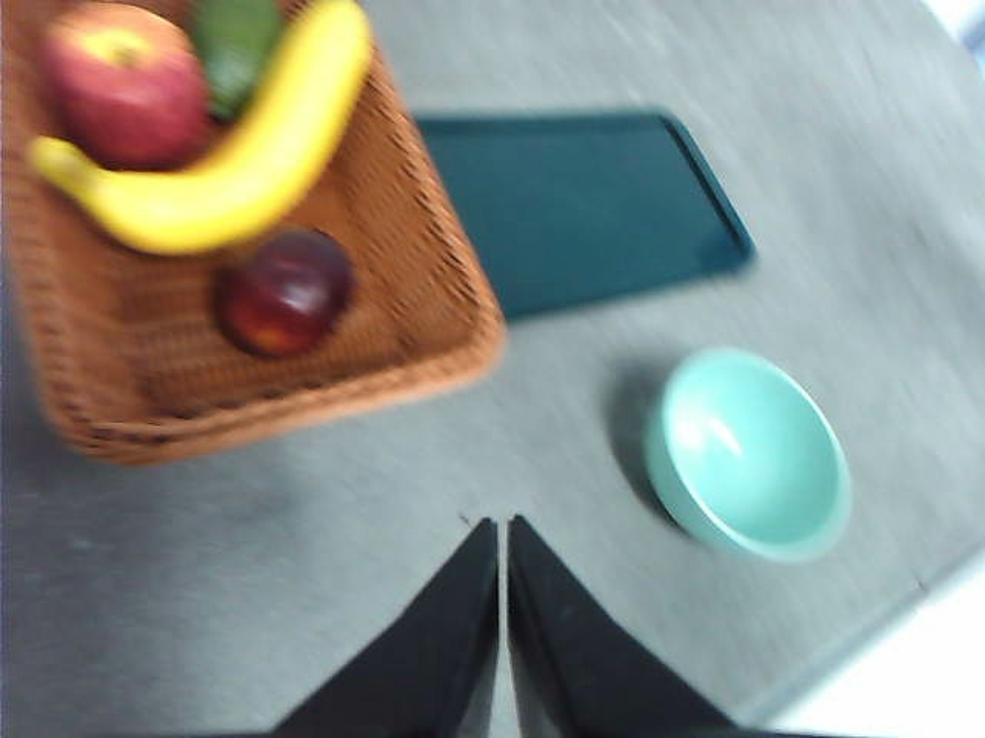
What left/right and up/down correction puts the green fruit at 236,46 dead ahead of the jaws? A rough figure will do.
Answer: Left by 14cm and up by 10cm
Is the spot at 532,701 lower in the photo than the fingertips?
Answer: Yes
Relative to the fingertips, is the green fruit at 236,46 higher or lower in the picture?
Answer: Higher
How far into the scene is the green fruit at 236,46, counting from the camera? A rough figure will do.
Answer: 37cm
